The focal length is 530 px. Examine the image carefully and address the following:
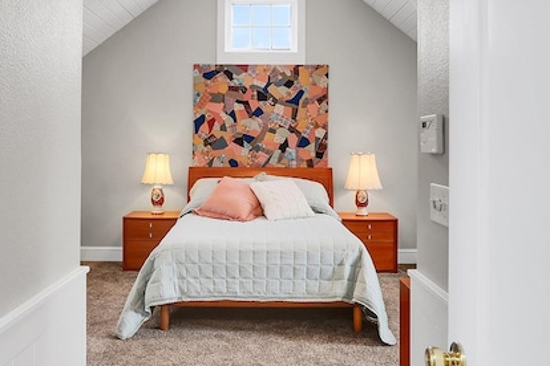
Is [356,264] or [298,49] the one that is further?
[298,49]

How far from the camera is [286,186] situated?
4668 millimetres

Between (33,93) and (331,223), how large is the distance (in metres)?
3.01

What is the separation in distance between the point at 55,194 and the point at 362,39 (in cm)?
436

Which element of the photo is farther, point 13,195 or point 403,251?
point 403,251

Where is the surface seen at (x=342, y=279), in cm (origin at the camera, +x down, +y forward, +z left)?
(60, 339, -42)

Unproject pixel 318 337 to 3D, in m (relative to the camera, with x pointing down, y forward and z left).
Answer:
(0.94, 3.34, -0.26)

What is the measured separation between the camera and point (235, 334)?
3364mm

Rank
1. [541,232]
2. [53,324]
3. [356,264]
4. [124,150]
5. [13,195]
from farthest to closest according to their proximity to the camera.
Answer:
[124,150]
[356,264]
[53,324]
[13,195]
[541,232]

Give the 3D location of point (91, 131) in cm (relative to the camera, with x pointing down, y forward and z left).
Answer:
(-52, 531, 186)

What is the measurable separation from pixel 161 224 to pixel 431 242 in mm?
3637

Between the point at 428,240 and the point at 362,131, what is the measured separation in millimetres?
3871

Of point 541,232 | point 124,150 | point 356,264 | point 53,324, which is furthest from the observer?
point 124,150

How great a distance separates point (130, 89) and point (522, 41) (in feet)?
16.1

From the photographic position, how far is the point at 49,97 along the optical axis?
1.49m

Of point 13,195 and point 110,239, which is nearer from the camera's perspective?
point 13,195

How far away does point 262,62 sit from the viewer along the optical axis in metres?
5.36

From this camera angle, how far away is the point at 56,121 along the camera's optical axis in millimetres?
1546

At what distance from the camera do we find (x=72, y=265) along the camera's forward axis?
68.5 inches

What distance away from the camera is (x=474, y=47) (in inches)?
33.3

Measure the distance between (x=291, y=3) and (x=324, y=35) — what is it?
0.47m

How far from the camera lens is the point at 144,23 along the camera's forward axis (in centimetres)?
527

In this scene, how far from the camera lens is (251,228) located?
151 inches
